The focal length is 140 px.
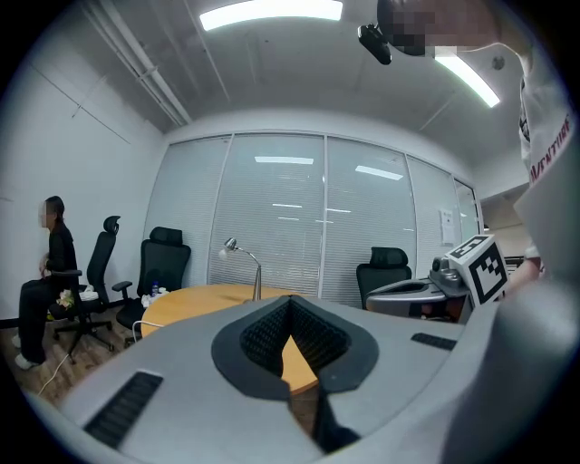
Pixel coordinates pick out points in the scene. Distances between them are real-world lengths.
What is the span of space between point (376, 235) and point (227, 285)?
1439mm

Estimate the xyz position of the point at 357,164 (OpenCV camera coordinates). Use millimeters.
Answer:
(744, -712, 1304)

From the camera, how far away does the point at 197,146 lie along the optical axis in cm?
141.1

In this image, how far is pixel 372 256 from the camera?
0.96 metres

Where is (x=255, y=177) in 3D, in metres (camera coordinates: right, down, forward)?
(-0.341, -0.540, 1.316)

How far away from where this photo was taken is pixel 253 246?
122.6 centimetres

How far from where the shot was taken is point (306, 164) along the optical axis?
1316 millimetres

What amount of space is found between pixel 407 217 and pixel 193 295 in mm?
2018

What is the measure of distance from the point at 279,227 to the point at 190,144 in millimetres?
1679

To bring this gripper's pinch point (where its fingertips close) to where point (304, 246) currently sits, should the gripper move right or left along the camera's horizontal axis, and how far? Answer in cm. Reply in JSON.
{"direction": "right", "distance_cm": 12.9}

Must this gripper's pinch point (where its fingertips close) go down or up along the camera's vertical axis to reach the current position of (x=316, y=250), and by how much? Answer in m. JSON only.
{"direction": "down", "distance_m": 0.129}

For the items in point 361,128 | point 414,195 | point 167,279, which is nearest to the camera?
point 167,279

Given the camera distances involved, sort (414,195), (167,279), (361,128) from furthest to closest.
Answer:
(361,128) > (414,195) > (167,279)

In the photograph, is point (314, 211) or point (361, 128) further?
point (361, 128)

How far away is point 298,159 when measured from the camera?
4.353ft

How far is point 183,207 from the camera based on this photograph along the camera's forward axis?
130.0cm

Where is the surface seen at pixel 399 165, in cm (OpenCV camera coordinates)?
(134.2, -78.9, 130.1)

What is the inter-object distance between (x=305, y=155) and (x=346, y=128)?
72.0 cm

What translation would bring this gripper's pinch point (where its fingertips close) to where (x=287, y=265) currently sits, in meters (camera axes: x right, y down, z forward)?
(-0.017, 0.258, 1.082)

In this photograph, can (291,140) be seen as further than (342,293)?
Yes

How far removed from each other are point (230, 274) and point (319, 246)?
0.86 meters

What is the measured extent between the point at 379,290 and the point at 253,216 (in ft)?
3.96

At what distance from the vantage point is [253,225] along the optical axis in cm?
125.0

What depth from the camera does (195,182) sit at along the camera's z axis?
1.34 m

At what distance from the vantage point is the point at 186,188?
1331 mm

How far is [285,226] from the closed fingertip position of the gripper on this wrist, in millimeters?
1133

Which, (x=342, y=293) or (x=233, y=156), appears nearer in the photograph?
(x=342, y=293)
